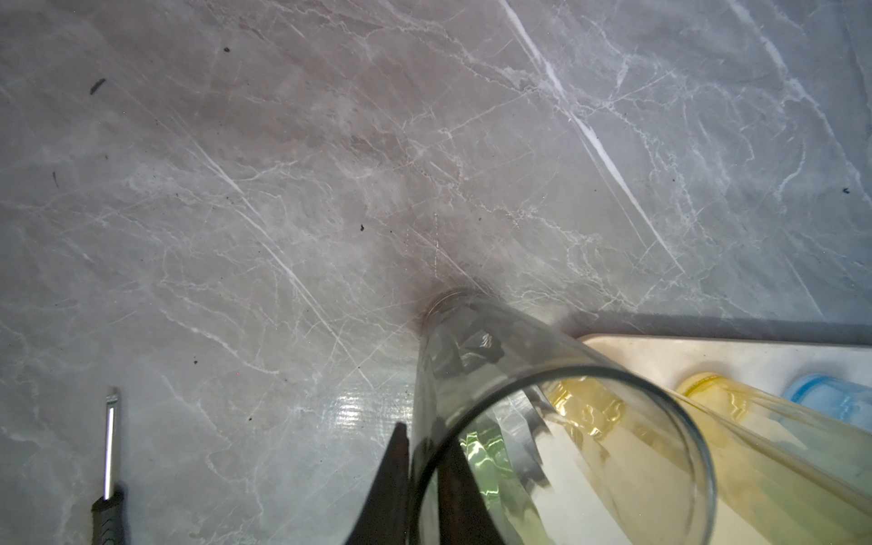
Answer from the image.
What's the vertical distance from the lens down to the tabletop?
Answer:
It's 20.7 centimetres up.
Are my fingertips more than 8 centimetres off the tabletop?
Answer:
yep
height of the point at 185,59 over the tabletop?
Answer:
It's 0.0 centimetres up.
